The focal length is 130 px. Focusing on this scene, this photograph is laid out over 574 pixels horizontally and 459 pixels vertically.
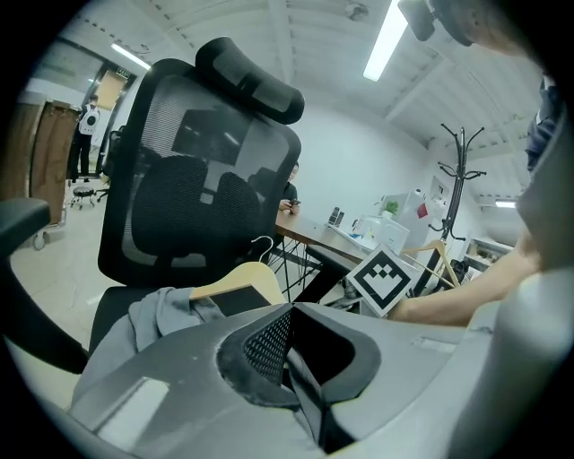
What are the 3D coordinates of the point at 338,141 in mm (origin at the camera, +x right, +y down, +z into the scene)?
(690, -1253, 1606)

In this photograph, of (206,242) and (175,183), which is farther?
(206,242)

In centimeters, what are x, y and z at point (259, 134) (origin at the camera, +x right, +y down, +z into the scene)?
(-8.1, -27.3, 33.0)

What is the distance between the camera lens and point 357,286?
143 millimetres

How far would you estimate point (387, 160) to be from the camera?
62.02 inches

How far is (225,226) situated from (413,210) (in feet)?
5.89

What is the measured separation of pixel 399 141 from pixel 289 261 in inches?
100.12

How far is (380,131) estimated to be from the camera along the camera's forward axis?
4.926ft

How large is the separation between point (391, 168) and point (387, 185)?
0.26 metres

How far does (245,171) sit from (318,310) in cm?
35.2

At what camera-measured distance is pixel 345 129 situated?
1.56 m

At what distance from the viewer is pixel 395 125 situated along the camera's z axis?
1446 mm

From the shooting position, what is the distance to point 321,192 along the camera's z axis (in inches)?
69.04

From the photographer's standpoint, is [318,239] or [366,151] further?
[366,151]

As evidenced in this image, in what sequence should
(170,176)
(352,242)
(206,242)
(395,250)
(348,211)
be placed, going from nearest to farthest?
1. (170,176)
2. (206,242)
3. (352,242)
4. (395,250)
5. (348,211)

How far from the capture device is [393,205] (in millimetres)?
1010

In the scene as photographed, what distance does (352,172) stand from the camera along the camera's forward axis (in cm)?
166.5
